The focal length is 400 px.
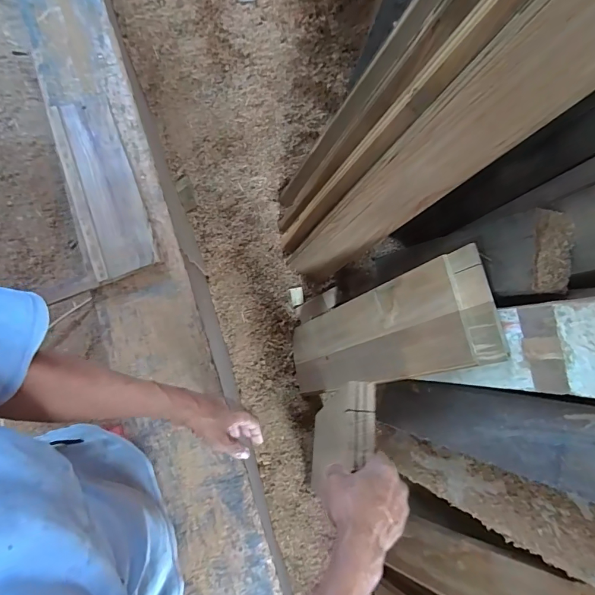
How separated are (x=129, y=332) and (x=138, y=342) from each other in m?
0.025

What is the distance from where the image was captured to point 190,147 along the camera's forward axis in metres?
1.141

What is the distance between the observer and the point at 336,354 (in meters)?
0.955

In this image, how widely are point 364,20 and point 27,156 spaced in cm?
128.6

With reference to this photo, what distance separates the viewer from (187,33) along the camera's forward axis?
1129 millimetres

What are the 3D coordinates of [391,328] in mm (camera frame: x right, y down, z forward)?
(186, 61, 799)

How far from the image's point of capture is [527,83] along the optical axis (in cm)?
46.2

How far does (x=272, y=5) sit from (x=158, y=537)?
3.875 feet

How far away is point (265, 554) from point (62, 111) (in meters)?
0.906

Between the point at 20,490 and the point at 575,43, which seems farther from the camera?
the point at 575,43

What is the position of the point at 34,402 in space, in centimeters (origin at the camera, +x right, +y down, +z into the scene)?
(-28.5, 11.3, 43.7)

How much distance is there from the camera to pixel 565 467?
0.545 metres

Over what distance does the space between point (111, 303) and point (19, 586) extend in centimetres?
53.9

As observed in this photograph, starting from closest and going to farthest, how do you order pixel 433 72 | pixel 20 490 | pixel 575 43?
pixel 20 490 < pixel 575 43 < pixel 433 72

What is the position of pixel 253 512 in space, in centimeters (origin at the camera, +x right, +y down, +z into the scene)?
(-7.2, 35.5, 66.6)

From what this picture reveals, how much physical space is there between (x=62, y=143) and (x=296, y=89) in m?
0.599

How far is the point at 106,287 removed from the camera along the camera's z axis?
2.394ft

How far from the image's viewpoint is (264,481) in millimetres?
1078

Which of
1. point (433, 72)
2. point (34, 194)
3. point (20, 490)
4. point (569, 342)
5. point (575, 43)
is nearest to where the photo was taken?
point (20, 490)

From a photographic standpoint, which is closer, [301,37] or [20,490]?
[20,490]

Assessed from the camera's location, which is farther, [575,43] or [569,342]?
[569,342]

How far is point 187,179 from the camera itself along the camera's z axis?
1.111m

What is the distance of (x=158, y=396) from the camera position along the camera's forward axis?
0.526 metres
